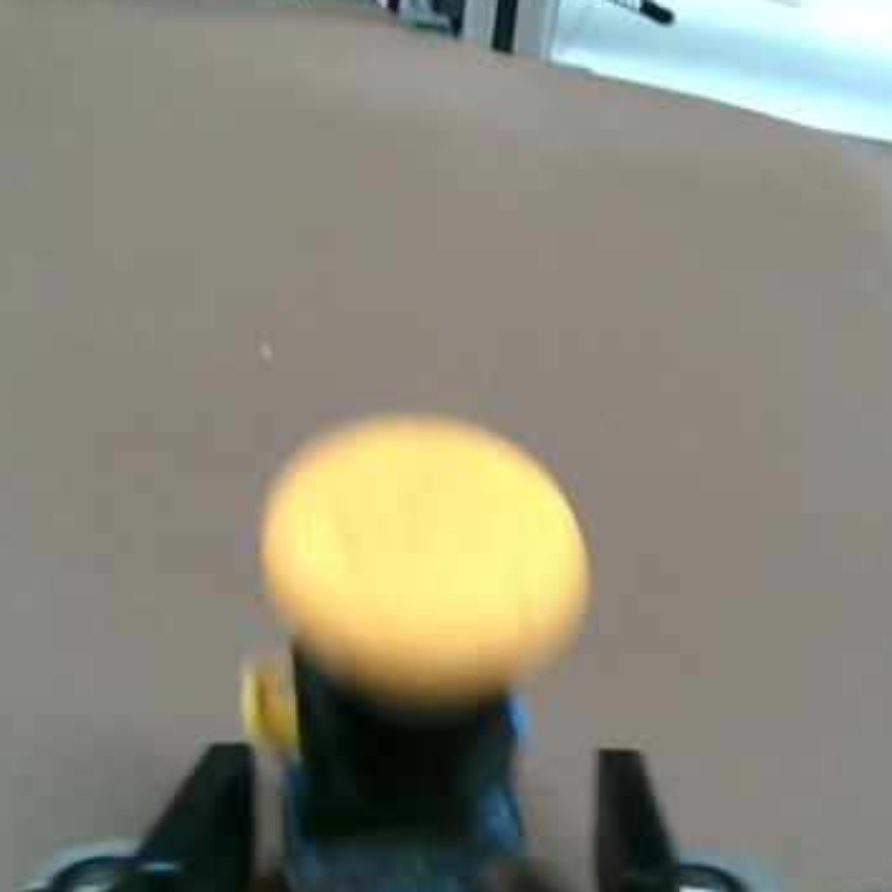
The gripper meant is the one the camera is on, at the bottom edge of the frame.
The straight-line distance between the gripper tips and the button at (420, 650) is 6.7 cm.
